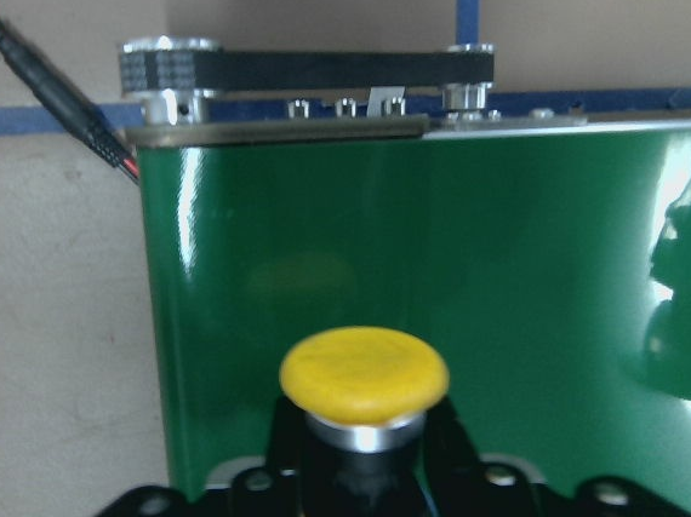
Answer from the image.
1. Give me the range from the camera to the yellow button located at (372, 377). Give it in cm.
Approximately 14.0 centimeters.
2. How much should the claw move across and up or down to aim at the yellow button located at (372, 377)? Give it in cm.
Approximately 0.1 centimeters to the right and 2.2 centimeters up.
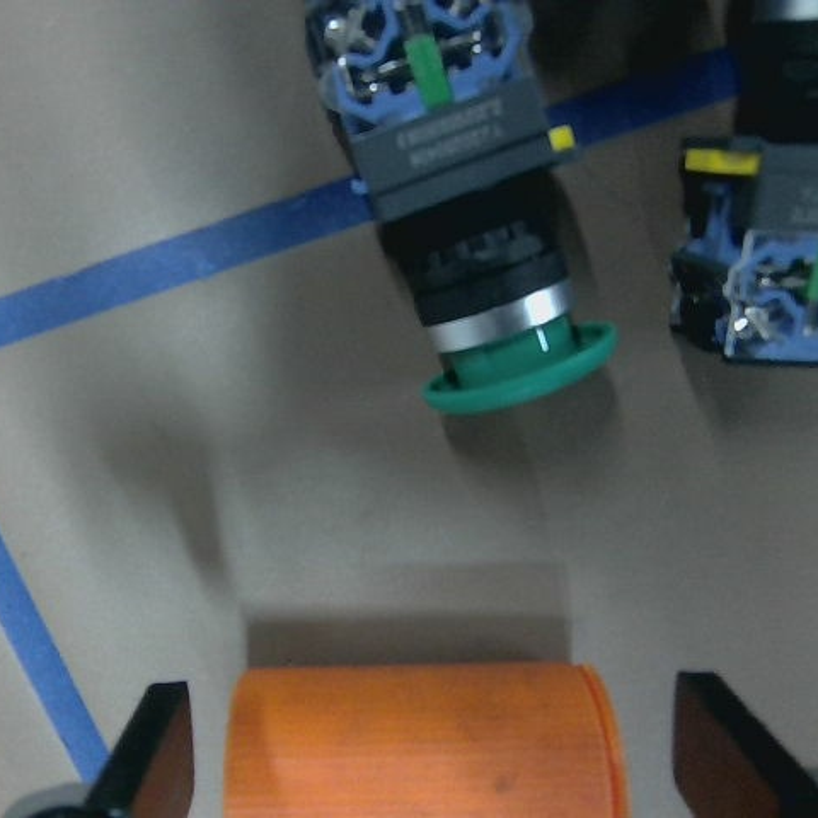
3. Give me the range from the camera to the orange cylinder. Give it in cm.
Approximately 16.1 centimeters.
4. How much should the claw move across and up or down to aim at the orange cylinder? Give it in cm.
Approximately 0.6 centimeters to the right and 0.9 centimeters down.
